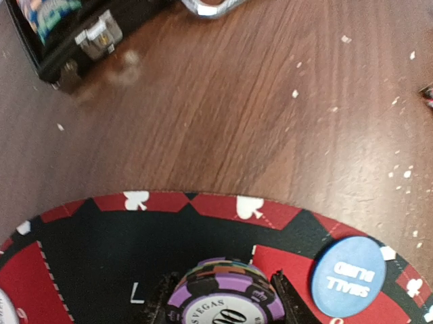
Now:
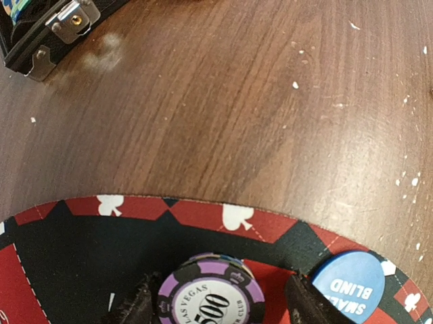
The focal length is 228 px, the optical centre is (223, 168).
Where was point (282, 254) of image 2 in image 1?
[290, 240]
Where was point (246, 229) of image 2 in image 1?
[257, 217]
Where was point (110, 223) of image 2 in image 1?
[136, 216]
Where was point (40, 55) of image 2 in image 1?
[68, 68]
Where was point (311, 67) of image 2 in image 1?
[308, 77]
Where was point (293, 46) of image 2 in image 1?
[292, 59]
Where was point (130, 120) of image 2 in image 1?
[154, 126]
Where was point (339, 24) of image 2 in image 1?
[332, 38]
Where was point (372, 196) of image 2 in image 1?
[368, 187]
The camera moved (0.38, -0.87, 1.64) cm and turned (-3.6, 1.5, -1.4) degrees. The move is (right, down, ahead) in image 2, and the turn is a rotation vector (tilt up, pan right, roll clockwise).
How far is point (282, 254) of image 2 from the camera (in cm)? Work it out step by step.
Match in image 1: (290, 240)
Lens distortion: too large to triangulate
Estimated depth ≈ 9.6 cm
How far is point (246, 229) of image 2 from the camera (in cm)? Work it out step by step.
Match in image 1: (257, 217)
Lens distortion: small
Corrected for the turn = (257, 217) rotated by (3.6, -1.5, 1.4) degrees = (250, 203)
Disparity in y = 203 - 229 = -26 px
Pixels from centre = 203 - 168 = 35 px
Depth = (focal length × move down - pixels from centre × move ahead) / disparity = (228 × (-0.87) - 35 × 1.64) / (-26) = (-198.36 - 57.4) / (-26) = -255.76 / (-26) = 9.8 cm
